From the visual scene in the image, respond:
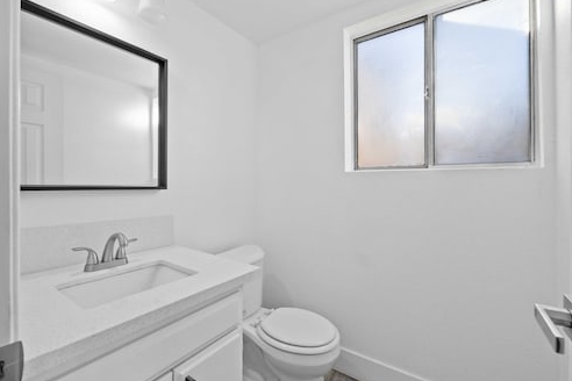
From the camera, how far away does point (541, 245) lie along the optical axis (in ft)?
4.29

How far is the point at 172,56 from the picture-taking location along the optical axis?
55.8 inches

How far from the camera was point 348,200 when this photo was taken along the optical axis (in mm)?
1712

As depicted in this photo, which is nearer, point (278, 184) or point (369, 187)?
point (369, 187)

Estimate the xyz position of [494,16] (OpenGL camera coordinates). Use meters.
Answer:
(1.02, 0.87, -1.52)

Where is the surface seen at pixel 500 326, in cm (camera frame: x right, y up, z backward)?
(96, -62, -136)

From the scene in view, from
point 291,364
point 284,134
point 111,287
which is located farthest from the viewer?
point 284,134

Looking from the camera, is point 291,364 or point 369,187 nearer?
point 291,364

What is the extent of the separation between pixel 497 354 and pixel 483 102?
1214 mm

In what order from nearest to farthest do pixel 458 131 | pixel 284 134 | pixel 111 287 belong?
pixel 111 287
pixel 458 131
pixel 284 134

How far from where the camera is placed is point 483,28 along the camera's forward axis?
1.55 meters

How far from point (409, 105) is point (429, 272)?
3.12ft

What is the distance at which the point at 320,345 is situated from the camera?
1265 mm

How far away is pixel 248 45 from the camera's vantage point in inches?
77.8

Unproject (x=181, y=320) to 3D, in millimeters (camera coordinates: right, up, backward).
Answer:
(-316, -388, -773)

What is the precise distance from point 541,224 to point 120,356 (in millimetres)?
1651

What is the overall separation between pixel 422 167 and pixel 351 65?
0.78 meters

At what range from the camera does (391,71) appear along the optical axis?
178 cm

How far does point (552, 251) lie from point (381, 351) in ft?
3.05

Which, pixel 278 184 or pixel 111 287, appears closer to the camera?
pixel 111 287

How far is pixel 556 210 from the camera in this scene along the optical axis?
1280 mm

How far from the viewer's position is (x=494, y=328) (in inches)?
54.1

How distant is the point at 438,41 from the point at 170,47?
1469 mm
